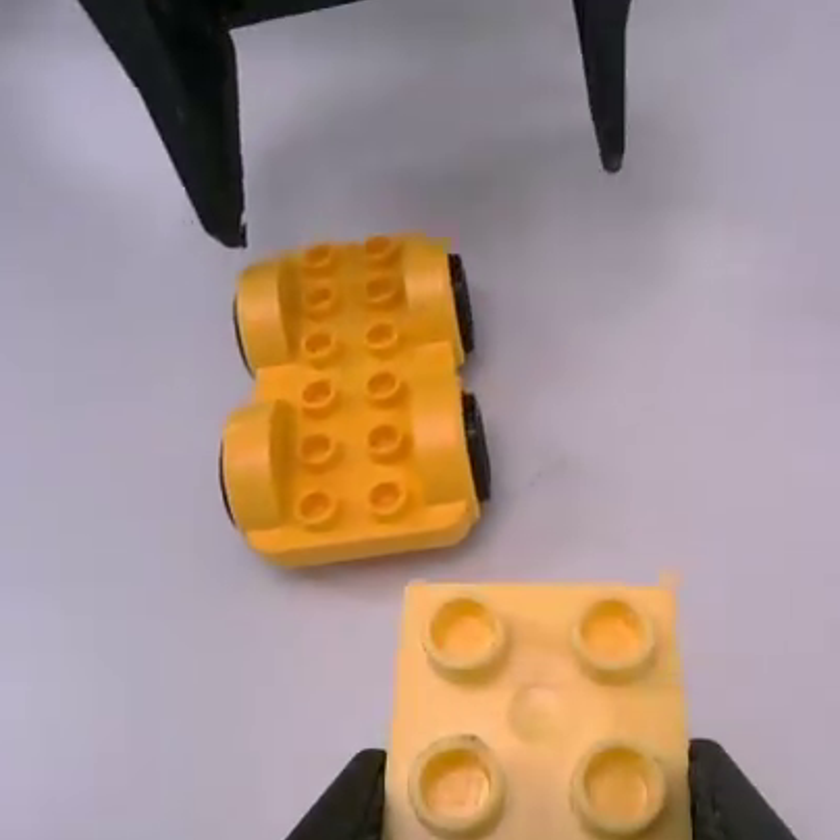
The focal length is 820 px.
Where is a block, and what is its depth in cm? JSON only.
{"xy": [537, 824], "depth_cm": 8.2}
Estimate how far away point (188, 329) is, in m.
0.246
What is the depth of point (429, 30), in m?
0.316
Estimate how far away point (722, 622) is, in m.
0.187
